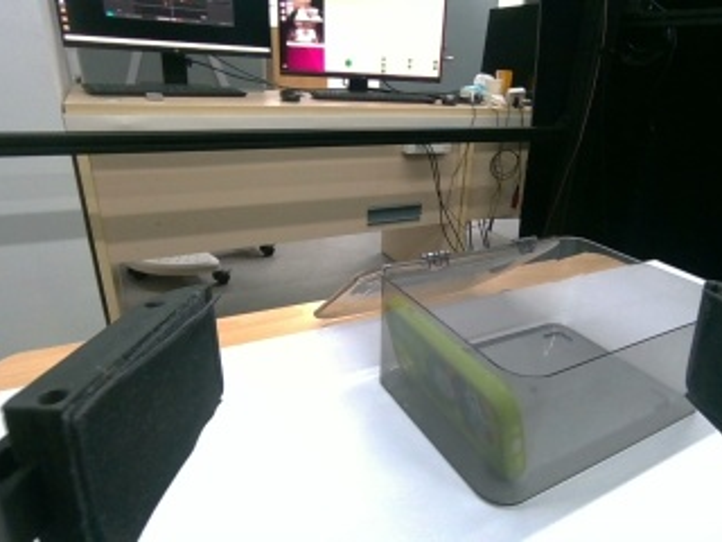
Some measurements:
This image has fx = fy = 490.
Need the farther of the spot at pixel (524, 195) and the spot at pixel (425, 407) from the camera. spot at pixel (524, 195)
What is the depth value of the spot at pixel (675, 177)? (in meters) 1.386
Not the pixel distance, the real one: how far is the spot at pixel (524, 195) from the spot at pixel (332, 109)? (in meters) 0.659
I'd like the distance from the camera to the spot at pixel (596, 423). (in meters) 0.303
distance from the spot at pixel (675, 177) to the spot at pixel (583, 260)? (in meters) 1.199
What is the distance between the camera and the spot at pixel (583, 260)? (in meters) 0.470
the depth at the spot at pixel (332, 109)? (in meters) 1.449
Depth to the spot at pixel (201, 145), please. (in meters) 1.077
